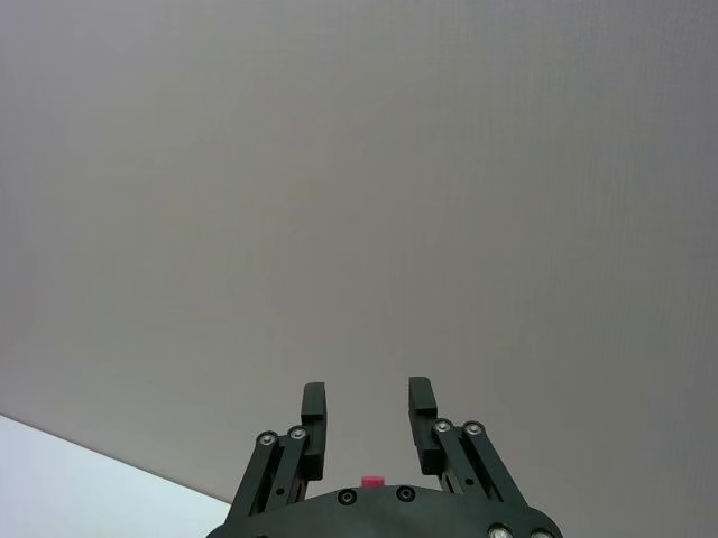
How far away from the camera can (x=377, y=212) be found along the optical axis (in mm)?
293

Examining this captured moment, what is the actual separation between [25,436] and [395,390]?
0.47 meters

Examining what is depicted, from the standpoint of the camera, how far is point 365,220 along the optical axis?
0.978 ft

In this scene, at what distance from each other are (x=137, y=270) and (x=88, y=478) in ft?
0.73

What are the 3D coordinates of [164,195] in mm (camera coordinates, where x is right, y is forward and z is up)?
(-164, 374, 63)

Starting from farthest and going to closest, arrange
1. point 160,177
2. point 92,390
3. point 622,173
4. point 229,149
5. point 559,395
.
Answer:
point 92,390 > point 160,177 > point 229,149 > point 559,395 > point 622,173

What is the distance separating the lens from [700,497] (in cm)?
24.6

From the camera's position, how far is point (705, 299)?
224 mm

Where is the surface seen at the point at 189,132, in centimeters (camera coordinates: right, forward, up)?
(-13.3, 34.7, 10.8)

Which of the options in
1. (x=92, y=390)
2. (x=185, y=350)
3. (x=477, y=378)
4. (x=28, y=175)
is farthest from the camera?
(x=92, y=390)

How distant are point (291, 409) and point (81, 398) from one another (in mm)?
296

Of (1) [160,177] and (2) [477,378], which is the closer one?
(2) [477,378]

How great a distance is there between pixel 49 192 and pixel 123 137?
5.19 inches

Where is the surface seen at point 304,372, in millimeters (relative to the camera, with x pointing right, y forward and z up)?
(-42, 352, -82)

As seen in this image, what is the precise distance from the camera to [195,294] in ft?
1.26

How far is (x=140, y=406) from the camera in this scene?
456mm

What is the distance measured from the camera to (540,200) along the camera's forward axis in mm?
248

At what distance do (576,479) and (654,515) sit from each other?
0.144ft

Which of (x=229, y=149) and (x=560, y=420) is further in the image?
(x=229, y=149)

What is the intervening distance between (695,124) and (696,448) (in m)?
0.17

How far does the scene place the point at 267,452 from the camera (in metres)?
0.14

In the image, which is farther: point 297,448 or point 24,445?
point 24,445

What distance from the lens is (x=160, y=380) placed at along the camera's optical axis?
0.43 m
